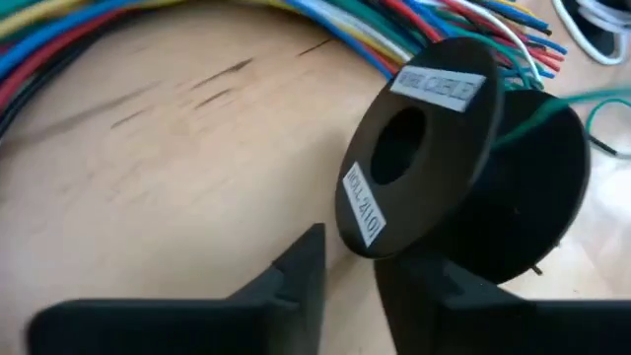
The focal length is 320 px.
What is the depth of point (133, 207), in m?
0.088
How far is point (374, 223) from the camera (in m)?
0.080
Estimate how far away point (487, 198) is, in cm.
10.2
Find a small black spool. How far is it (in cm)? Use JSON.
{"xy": [441, 203], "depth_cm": 6.4}
